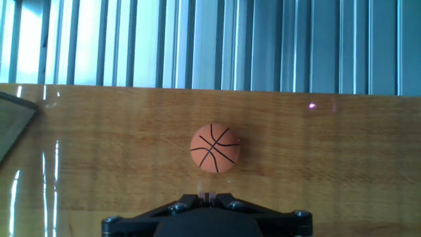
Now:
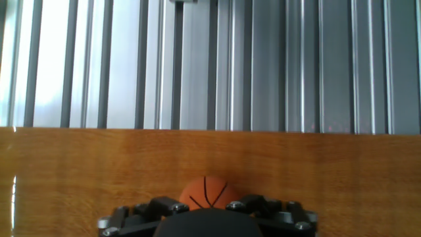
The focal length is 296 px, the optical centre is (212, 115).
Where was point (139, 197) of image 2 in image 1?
[159, 141]
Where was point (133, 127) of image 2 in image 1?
[154, 86]
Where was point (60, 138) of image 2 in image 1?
[96, 94]
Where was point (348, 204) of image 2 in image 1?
[330, 151]
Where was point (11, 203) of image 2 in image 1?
[56, 145]
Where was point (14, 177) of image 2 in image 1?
[59, 124]
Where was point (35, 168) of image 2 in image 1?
[77, 117]
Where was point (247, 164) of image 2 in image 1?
[247, 117]
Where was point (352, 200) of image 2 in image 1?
[333, 148]
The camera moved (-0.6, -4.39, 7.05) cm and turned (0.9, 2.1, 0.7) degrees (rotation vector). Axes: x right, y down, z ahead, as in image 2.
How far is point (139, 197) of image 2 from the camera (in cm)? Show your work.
Same point in image 1: (159, 141)
Lens distortion: small
With the camera's turn undone = (159, 141) rotated by (-0.9, -2.1, -0.7) degrees = (148, 147)
Shift in y = 147 - 197 = -50 px
Pixels from centre = 147 - 115 = 32 px
Depth = (focal length * move down - pixels from centre * move ahead) / shift = (296 * (-4.39) - 32 * 7.05) / (-50) = (-1299.44 - 225.6) / (-50) = -1525.04 / (-50) = 30.5 cm
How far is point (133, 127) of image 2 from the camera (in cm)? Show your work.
Same point in image 1: (154, 86)
Lens distortion: small
With the camera's turn undone = (154, 86) rotated by (-0.9, -2.1, -0.7) degrees = (142, 91)
Shift in y = 91 - 127 = -36 px
Pixels from centre = 91 - 115 = -24 px
Depth = (focal length * move down - pixels from centre * move ahead) / shift = (296 * (-4.39) - (-24) * 7.05) / (-36) = (-1299.44 - (-169.2)) / (-36) = -1130.24 / (-36) = 31.4 cm
